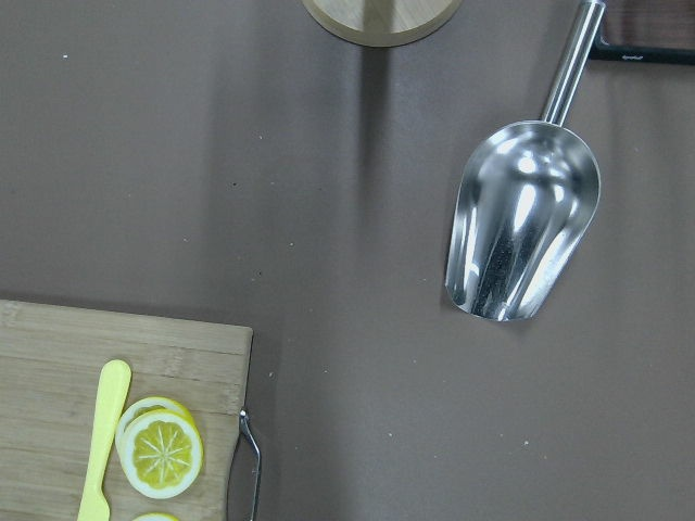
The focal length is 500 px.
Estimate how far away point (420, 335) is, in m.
0.390
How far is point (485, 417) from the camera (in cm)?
38.3
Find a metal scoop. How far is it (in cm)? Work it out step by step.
Position in the image: (529, 189)
Edges: (495, 133), (598, 194)
Span in the image = sqrt((598 - 495)^2 + (194 - 133)^2) = 120 px
Real span: about 8.5 cm
Distance = focal length * real span / span in the image = 500 * 8.5 / 120 = 35.4 cm
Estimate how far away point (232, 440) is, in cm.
36.9
